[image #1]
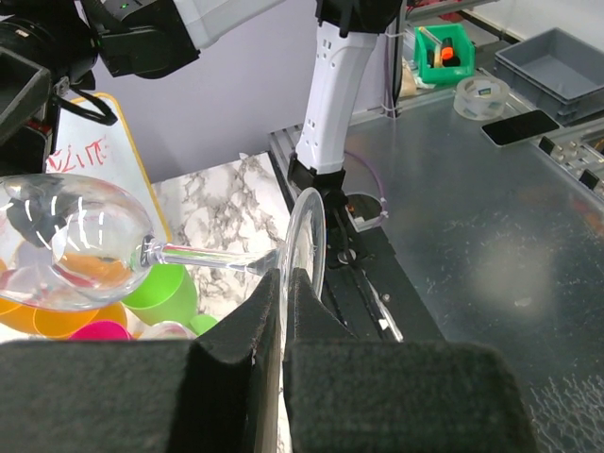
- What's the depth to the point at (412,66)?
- 952 millimeters
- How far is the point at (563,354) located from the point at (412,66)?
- 755 millimeters
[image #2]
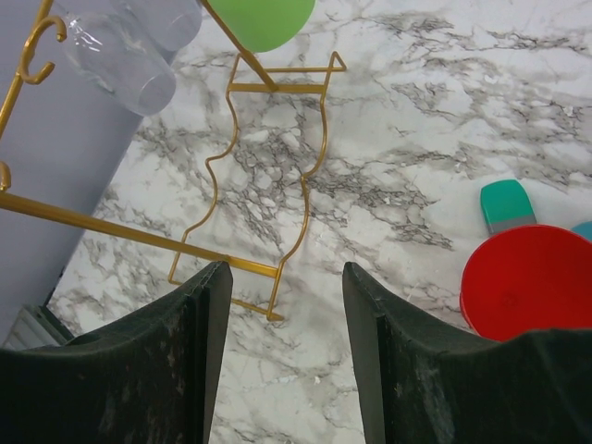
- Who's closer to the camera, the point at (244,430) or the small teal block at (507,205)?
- the small teal block at (507,205)
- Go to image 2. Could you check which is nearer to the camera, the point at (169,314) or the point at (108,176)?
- the point at (169,314)
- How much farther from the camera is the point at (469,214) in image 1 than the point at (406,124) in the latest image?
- 216 millimeters
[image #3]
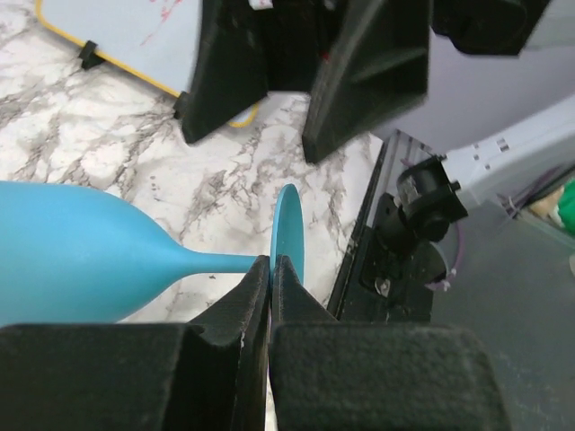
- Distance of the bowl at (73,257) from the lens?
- 151 millimeters
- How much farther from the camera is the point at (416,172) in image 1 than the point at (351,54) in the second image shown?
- 247 millimeters
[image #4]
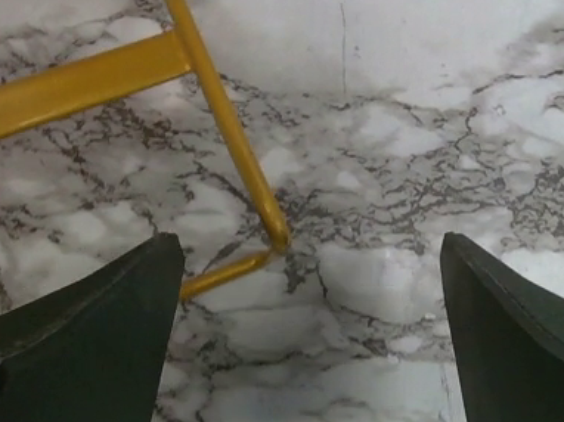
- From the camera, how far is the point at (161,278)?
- 136 millimeters
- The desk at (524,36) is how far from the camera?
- 197 millimeters
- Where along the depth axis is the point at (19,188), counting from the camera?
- 177 millimeters
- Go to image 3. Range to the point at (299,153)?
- 594 millimeters
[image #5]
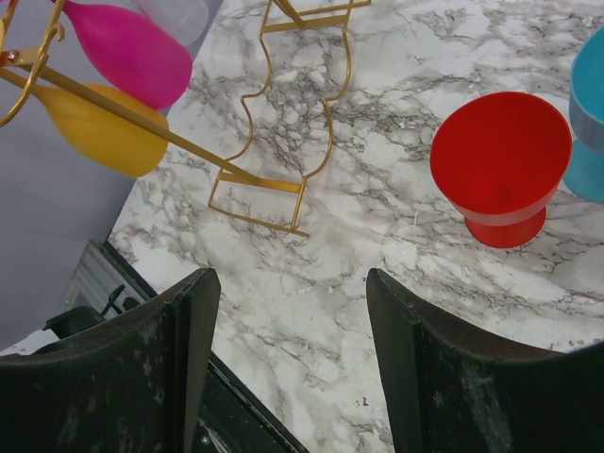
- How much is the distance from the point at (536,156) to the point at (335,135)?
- 291 millimeters
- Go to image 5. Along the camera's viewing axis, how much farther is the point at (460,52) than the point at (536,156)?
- 185 millimeters
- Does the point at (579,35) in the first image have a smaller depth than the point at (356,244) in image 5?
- no
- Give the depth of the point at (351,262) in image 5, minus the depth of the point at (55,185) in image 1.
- 277 millimeters
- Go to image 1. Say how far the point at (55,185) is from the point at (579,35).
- 2881 millimeters
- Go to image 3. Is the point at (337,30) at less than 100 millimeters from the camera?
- no
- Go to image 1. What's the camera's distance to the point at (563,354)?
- 488 millimeters
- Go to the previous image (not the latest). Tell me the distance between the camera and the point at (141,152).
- 181 millimeters
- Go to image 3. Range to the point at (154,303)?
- 365 millimeters
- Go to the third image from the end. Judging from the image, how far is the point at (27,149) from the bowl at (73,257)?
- 353 millimeters
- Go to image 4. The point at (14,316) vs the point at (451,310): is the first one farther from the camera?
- no
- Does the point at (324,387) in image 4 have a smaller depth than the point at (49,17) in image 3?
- yes
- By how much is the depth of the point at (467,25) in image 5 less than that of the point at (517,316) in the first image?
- 89 millimeters
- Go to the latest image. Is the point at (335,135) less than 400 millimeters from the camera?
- no
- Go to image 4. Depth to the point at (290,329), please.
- 177 millimeters
